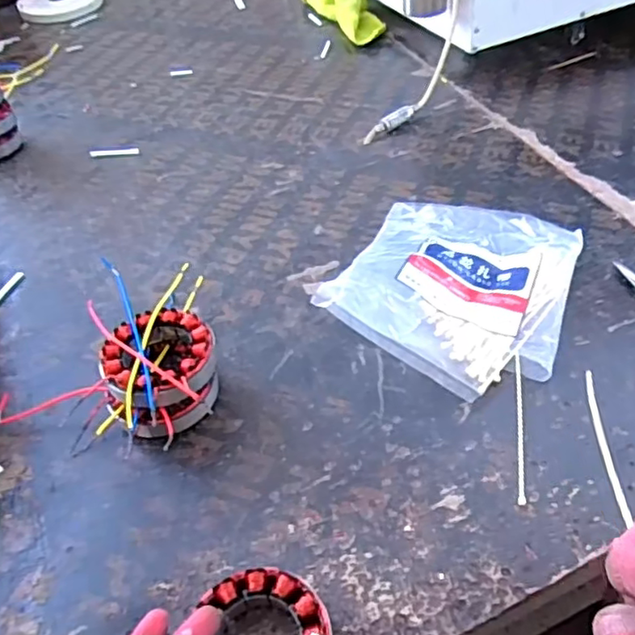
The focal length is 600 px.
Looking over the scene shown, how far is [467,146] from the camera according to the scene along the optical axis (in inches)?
29.60

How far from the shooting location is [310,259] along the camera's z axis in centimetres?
63.4

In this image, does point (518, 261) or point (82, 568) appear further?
point (518, 261)

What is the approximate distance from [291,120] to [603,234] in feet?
1.47

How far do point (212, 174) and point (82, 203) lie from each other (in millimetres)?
158

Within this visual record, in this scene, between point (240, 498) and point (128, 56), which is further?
point (128, 56)

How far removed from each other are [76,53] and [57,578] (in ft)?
3.03

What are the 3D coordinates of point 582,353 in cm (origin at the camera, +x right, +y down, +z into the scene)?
(23.0, 3.1, 50.9)

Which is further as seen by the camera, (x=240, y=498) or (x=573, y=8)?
(x=573, y=8)

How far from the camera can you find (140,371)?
1.498ft

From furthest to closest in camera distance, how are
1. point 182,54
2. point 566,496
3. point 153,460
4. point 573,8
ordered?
point 182,54
point 573,8
point 153,460
point 566,496

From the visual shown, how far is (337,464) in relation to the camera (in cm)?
46.1

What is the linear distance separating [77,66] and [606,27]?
0.89 meters

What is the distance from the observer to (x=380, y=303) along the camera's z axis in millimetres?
501

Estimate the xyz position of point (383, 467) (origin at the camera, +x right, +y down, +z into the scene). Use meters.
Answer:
(0.050, 0.114, 0.455)

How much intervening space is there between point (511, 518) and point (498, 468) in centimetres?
3.9

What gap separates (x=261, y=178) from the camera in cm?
74.6

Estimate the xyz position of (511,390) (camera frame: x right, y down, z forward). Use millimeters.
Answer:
(161, 60, 488)

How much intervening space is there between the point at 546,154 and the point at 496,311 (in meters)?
0.30

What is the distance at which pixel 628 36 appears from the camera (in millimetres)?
956

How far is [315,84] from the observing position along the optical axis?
91.7cm

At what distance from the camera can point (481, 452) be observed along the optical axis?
1.497 feet

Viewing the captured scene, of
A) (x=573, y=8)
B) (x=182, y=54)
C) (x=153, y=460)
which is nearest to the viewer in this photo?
(x=153, y=460)
